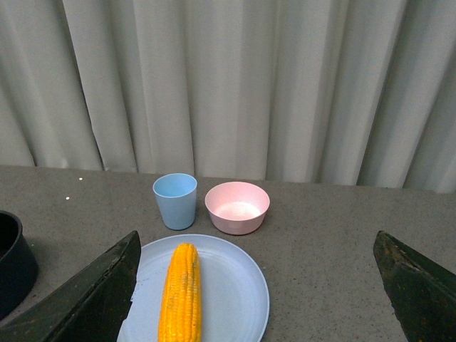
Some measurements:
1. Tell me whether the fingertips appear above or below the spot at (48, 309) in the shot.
above
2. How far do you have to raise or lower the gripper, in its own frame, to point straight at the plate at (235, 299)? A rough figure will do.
down: 27 cm
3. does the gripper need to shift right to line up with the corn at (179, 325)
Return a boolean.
false
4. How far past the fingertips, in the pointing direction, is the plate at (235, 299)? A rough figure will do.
17 cm
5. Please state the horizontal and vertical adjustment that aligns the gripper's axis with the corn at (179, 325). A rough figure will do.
left: 6 cm and down: 22 cm
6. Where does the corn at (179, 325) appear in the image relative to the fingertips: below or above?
below
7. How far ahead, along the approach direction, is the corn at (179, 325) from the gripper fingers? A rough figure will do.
10 cm
